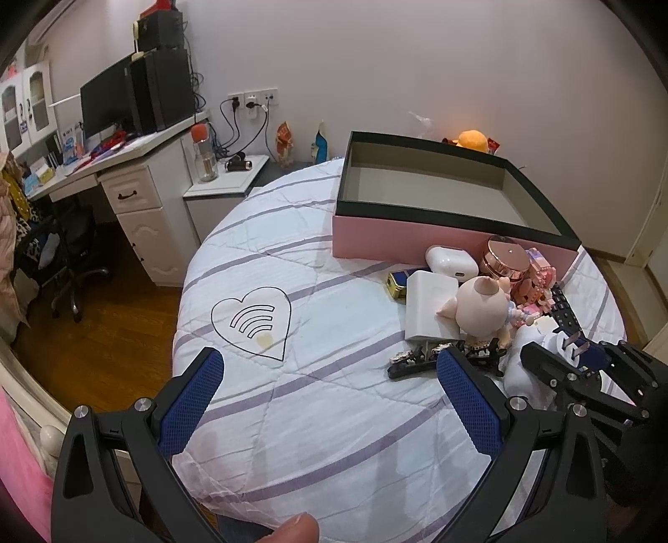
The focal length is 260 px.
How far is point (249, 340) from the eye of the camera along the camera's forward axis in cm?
17.8

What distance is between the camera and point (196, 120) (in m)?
0.927

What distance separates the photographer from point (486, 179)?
14.57 inches

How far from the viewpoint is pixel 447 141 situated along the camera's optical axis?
3.253 feet

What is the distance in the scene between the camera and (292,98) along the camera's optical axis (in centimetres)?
98.7

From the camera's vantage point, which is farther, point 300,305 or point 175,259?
point 175,259

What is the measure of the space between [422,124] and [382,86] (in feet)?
0.863

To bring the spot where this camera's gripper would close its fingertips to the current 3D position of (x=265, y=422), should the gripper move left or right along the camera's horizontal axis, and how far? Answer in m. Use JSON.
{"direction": "left", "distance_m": 0.038}

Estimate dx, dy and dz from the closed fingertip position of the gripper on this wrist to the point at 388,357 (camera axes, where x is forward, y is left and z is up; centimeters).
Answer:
(4.0, -4.3, -2.3)

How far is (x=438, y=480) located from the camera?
106mm

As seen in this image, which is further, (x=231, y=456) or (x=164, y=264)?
(x=164, y=264)

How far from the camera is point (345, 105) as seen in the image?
99.8 cm

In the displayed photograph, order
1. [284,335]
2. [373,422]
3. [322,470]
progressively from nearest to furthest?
[322,470]
[373,422]
[284,335]

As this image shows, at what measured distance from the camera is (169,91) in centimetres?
71.7

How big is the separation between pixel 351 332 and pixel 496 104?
137.6 cm

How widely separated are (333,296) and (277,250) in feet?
0.256

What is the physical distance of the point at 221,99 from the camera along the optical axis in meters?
0.976

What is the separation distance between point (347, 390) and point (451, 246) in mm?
158

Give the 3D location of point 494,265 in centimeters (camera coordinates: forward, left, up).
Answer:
(18.0, -13.8, 0.8)

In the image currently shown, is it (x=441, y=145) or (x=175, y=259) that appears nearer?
(x=441, y=145)

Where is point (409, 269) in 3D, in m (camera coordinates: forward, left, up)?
(0.218, -0.072, 0.005)

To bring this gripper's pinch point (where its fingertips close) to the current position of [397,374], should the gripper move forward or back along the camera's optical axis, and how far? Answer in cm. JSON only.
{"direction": "forward", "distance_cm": 2.7}

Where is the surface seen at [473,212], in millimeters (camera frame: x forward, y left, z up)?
(304, -199, 85)

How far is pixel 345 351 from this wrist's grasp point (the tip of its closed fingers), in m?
0.049

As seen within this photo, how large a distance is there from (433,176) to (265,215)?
0.278 m

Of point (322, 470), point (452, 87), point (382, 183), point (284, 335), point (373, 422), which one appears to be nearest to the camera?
point (322, 470)

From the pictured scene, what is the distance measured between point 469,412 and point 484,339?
0.107 metres
